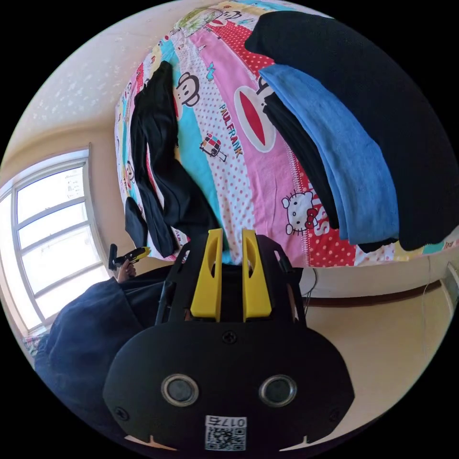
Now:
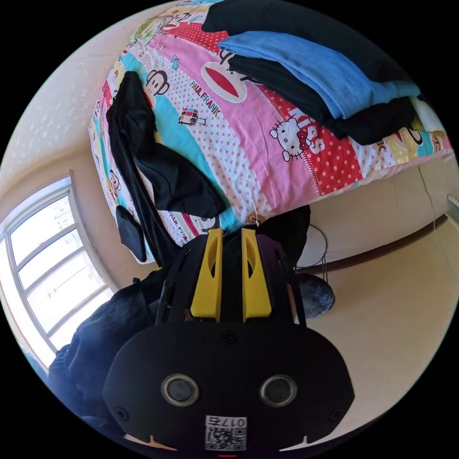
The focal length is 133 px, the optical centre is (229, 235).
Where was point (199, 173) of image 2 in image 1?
[208, 209]
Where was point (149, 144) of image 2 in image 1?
[167, 159]
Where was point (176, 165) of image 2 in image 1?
[189, 193]
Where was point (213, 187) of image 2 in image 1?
[218, 227]
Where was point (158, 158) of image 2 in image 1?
[174, 179]
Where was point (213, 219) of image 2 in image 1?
hidden
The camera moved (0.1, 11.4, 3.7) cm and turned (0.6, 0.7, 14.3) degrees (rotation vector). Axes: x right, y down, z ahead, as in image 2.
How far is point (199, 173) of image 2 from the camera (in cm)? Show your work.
In image 1: (208, 209)
Lens distortion: too large to triangulate
Estimated depth ≈ 33.2 cm
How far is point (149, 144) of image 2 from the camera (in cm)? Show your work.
In image 1: (167, 159)
Lens distortion: too large to triangulate
Estimated depth ≈ 34.4 cm
